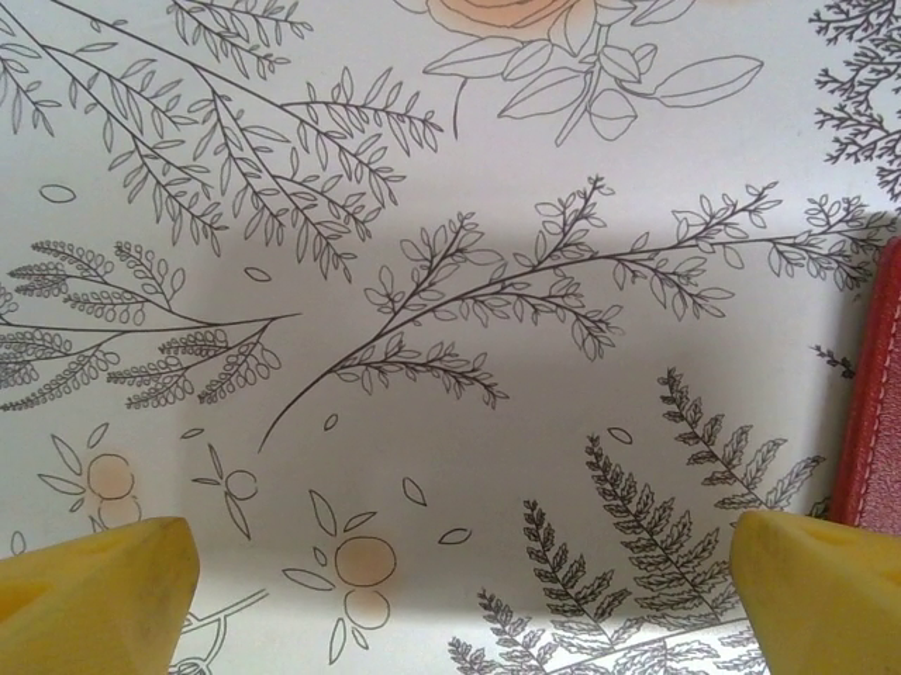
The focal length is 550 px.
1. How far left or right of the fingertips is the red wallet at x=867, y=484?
right by 0.074m
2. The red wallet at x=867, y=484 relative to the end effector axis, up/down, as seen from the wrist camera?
up by 0.004m
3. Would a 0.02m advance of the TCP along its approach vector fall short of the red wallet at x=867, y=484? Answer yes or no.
no
